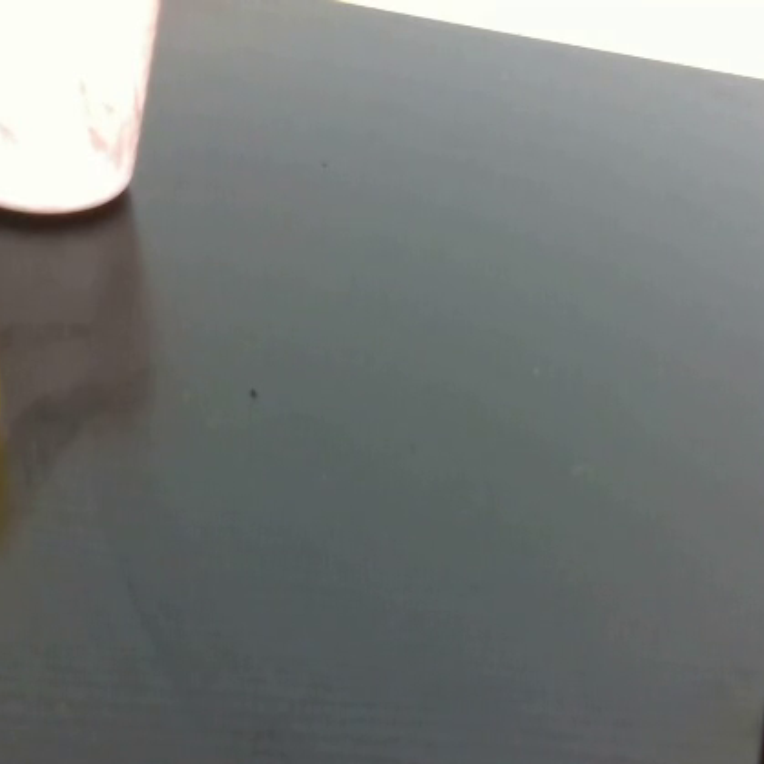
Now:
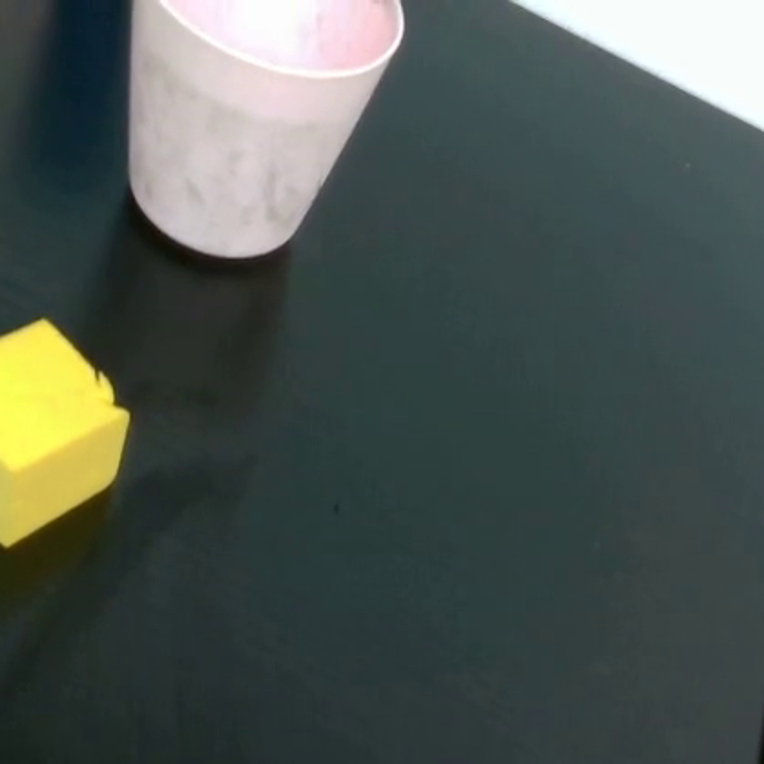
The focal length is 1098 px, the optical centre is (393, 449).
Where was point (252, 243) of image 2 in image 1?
[88, 189]
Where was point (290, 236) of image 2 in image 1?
[128, 177]
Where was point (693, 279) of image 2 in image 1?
[548, 157]
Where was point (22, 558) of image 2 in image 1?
out of view
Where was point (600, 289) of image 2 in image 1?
[460, 177]
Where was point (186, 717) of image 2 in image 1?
[146, 608]
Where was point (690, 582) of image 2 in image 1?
[646, 388]
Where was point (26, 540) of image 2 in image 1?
out of view
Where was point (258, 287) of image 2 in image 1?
[107, 230]
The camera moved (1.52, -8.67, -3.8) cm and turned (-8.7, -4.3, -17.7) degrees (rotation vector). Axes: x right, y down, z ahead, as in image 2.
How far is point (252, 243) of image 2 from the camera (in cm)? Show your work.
Match in image 1: (88, 189)
Lens distortion: small
Without the rotation = (88, 189) rotated by (8.7, 4.3, 17.7) degrees = (282, -60)
Parallax in y = -60 − 243 = -303 px
Pixels from centre = -60 − 449 = -509 px
Depth = (focal length × move down − pixels from centre × move ahead) / parallax = (1098 × (-8.67) − (-509) × (-3.8)) / (-303) = (-9519.66 − 1934.2) / (-303) = -11453.86 / (-303) = 37.8 cm
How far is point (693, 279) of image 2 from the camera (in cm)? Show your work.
Match in image 1: (548, 157)
Lens distortion: small
Without the rotation = (548, 157) rotated by (8.7, 4.3, 17.7) degrees = (756, 45)
Parallax in y = 45 − 279 = -234 px
Pixels from centre = 45 − 449 = -404 px
Depth = (focal length × move down − pixels from centre × move ahead) / parallax = (1098 × (-8.67) − (-404) × (-3.8)) / (-234) = (-9519.66 − 1535.2) / (-234) = -11054.86 / (-234) = 47.2 cm
